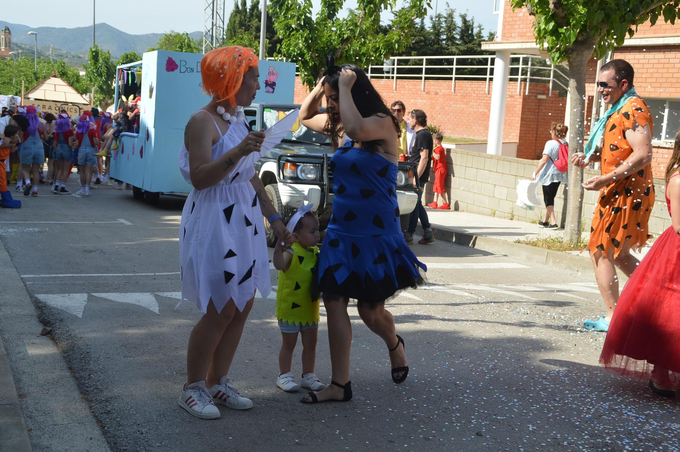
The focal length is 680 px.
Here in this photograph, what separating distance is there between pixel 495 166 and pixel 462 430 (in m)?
10.2

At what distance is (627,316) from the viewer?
420 cm

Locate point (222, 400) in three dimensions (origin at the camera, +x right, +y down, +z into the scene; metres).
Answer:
(-0.63, 0.94, 3.66)

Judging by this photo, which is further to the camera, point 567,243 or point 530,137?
point 530,137

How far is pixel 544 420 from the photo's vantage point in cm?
367

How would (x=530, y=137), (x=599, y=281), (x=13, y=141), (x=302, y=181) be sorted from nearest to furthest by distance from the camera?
(x=599, y=281)
(x=302, y=181)
(x=13, y=141)
(x=530, y=137)

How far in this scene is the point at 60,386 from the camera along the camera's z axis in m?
3.91

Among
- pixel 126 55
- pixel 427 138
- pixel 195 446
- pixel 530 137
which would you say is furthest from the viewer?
pixel 126 55

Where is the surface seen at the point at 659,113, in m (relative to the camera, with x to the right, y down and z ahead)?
(7.94, -2.81, 16.88)

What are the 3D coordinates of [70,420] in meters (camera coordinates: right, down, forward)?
(-1.37, 0.99, 3.44)

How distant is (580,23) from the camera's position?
29.2 ft

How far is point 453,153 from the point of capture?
14164 millimetres

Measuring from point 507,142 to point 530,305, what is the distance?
18.2 meters

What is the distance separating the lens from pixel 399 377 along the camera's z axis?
3971 millimetres

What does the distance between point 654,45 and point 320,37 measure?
7920 millimetres

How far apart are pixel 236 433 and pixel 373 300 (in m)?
0.98

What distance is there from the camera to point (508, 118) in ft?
79.3

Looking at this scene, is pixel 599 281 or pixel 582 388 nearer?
pixel 582 388

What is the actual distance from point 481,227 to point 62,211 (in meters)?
7.19

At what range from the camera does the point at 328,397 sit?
3.77 metres

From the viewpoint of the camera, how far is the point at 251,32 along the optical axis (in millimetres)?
58312

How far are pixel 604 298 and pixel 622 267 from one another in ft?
0.95

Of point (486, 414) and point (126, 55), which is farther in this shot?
point (126, 55)
